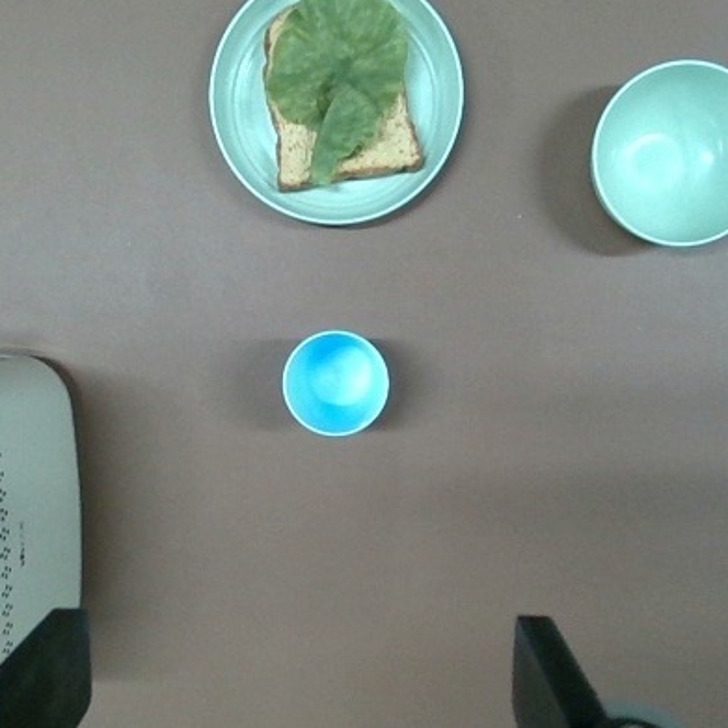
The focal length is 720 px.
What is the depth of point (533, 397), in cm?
60.3
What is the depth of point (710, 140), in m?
0.560
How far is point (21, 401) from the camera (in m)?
0.524
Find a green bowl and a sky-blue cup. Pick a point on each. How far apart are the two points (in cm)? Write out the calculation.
Green bowl: at (684, 149), depth ≈ 57.0 cm
Sky-blue cup: at (336, 375), depth ≈ 59.8 cm
Offset across the image ≈ 33.0 cm
Depth offset = 59.8 − 57.0 = 2.8 cm
Straight-line distance = √(offset across the image² + depth offset²) = √(33.0² + 2.8²) = 33.1 cm
